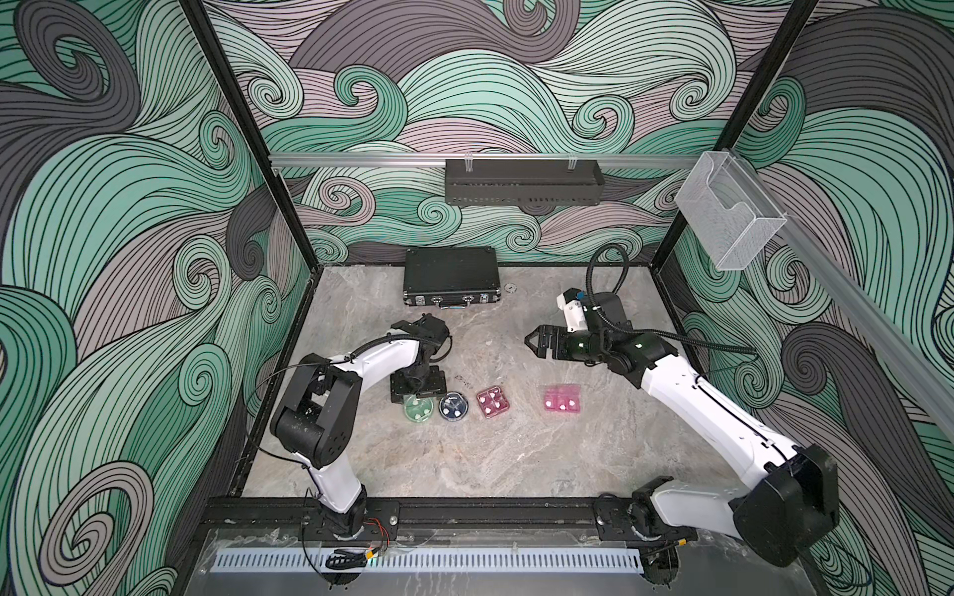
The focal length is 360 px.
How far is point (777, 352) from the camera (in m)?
0.802
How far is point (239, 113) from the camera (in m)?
0.862
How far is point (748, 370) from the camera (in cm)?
88.5
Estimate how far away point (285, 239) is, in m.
1.104
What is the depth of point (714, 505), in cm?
50.8
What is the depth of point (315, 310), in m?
1.114
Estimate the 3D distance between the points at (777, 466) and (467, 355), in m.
0.699
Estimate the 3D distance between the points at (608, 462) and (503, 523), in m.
0.276
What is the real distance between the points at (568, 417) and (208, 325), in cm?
85.9
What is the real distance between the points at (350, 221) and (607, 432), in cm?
95.9
